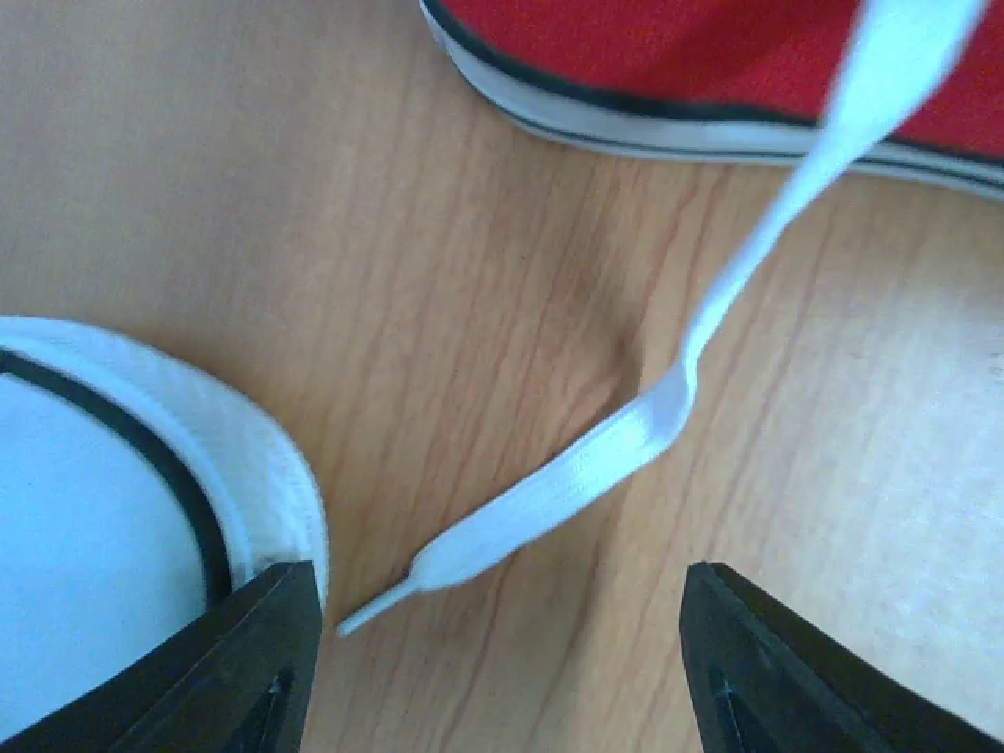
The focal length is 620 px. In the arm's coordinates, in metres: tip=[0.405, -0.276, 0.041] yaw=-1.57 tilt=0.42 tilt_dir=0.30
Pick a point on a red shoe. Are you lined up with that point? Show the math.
Red shoe: pixel (664, 79)
Going straight down, the gripper lands at: (516, 555)
Offset right in the image ≈ 0.023 m
Offset up in the image ≈ 0.075 m
Image right, in the arm's axes = (cos(yaw), sin(yaw)) = (cos(-1.57), sin(-1.57)) = (0.001, -1.000)
Image up, in the arm's axes = (-sin(yaw), cos(yaw)) = (1.000, 0.001)
Move = offset right · image right + offset up · image up = 0.023 · (0.001, -1.000) + 0.075 · (1.000, 0.001) = (0.075, -0.023) m
New position = tip + move = (0.405, -0.276) + (0.075, -0.023) = (0.480, -0.299) m
Length of the move = √(0.075² + (-0.023)²) = 0.078 m
Lined up (within 0.02 m)? 0.078 ≥ 0.02, so no
